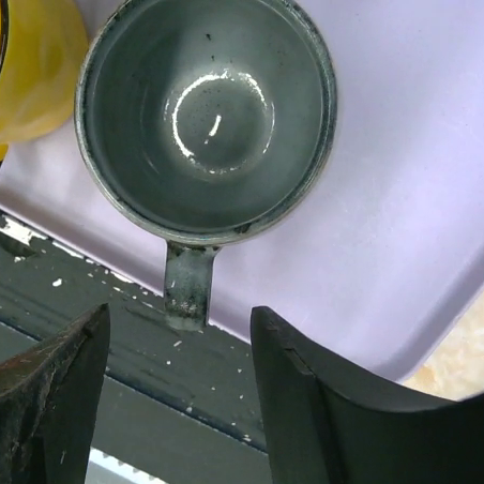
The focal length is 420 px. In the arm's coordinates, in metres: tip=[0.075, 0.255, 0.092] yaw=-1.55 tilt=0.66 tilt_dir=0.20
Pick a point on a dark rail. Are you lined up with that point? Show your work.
Dark rail: pixel (38, 298)
Going straight down, the gripper lands at: (182, 314)
Error right in the image ≈ -0.098 m
Error up in the image ≈ -0.024 m (measured in the arm's xy plane; from this camera angle, the point appears above the landing spot)
Image right, in the arm's axes = (cos(yaw), sin(yaw)) = (cos(-1.55), sin(-1.55)) = (0.021, -1.000)
Image up, in the arm's axes = (-sin(yaw), cos(yaw)) = (1.000, 0.021)
Move = error right × image right + error up × image up = -0.098 × (0.021, -1.000) + (-0.024) × (1.000, 0.021) = (-0.026, 0.097) m
New position = tip + move = (0.075, 0.255) + (-0.026, 0.097) = (0.049, 0.352) m
Length of the move = √((-0.026)² + 0.097²) = 0.100 m
Lined up (within 0.02 m)? 0.100 ≥ 0.02, so no
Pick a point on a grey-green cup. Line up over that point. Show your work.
Grey-green cup: pixel (206, 112)
Going straight down, the gripper lands at: (182, 314)
Error right in the image ≈ 0.002 m
Error up in the image ≈ 0.076 m
Image right, in the arm's axes = (cos(yaw), sin(yaw)) = (cos(-1.55), sin(-1.55)) = (0.021, -1.000)
Image up, in the arm's axes = (-sin(yaw), cos(yaw)) = (1.000, 0.021)
Move = error right × image right + error up × image up = 0.002 × (0.021, -1.000) + 0.076 × (1.000, 0.021) = (0.076, 0.000) m
New position = tip + move = (0.075, 0.255) + (0.076, 0.000) = (0.151, 0.255) m
Length of the move = √(0.076² + 0.000²) = 0.076 m
Lined up to begin with (within 0.02 m)? 0.076 ≥ 0.02, so no
